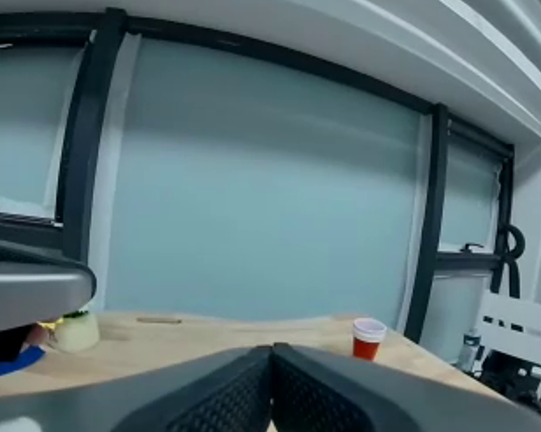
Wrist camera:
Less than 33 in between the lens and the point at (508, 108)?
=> nope
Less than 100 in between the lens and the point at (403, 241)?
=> yep
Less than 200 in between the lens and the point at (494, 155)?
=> yep
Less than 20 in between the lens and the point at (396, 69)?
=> nope
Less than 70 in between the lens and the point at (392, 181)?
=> yep
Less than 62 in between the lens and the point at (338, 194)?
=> yep
